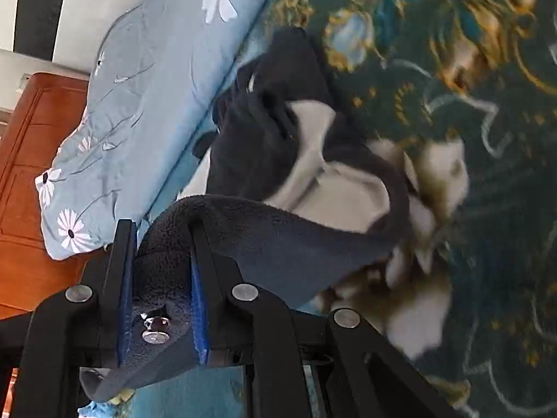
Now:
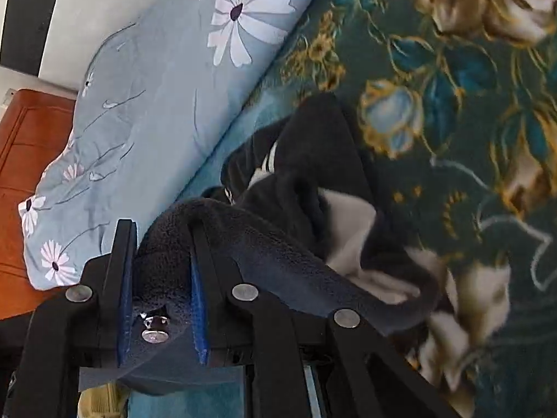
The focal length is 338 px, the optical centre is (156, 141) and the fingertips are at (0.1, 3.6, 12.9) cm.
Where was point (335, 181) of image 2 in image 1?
[300, 93]
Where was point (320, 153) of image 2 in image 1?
[290, 77]
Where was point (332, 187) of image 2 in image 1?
[297, 99]
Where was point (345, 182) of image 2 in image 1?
[308, 93]
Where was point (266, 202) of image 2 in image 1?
[242, 118]
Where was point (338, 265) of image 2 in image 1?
[306, 163]
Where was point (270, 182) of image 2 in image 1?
[244, 96]
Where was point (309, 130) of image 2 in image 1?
[281, 58]
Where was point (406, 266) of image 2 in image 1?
[366, 157]
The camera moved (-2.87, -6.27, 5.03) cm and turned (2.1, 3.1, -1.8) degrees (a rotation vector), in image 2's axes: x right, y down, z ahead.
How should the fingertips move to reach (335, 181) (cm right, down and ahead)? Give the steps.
Match in image 1: (300, 93)
Lens distortion: too large to triangulate
Depth ≈ 24.6 cm
Right of the camera ≈ 14.6 cm
Down from the camera ≈ 3.3 cm
From the fingertips = (right, down, depth) - fingertips = (14.6, 3.3, 24.6) - (0.1, 3.6, 12.9) = (14.5, -0.3, 11.7) cm
Between the fingers? no
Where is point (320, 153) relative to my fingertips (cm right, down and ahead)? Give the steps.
Match in image 1: (290, 77)
Lens distortion: too large to triangulate
Depth ≈ 27.2 cm
Right of the camera ≈ 14.4 cm
Down from the camera ≈ 1.1 cm
From the fingertips = (right, down, depth) - fingertips = (14.4, 1.1, 27.2) - (0.1, 3.6, 12.9) = (14.3, -2.5, 14.3) cm
Between the fingers? no
